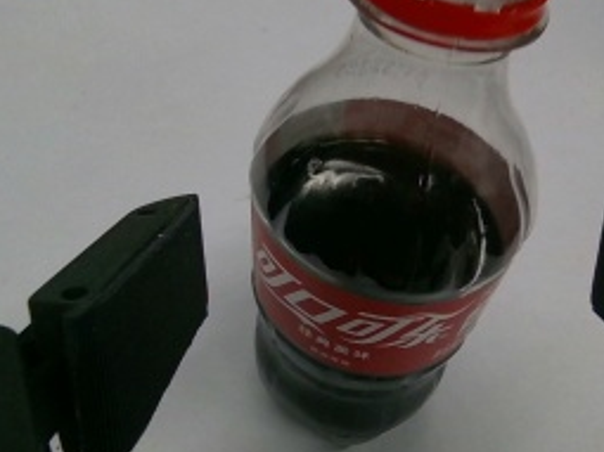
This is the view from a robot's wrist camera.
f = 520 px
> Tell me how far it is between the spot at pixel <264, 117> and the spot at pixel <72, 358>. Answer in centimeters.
21.3 cm
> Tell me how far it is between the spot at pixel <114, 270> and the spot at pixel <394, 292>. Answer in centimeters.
5.2 cm
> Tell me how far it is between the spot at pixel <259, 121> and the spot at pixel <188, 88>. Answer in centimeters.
4.5 cm
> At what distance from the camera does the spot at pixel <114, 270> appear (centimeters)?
7.8 cm
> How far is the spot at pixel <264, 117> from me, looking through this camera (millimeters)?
270 mm
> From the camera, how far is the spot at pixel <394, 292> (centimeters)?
10.3 cm
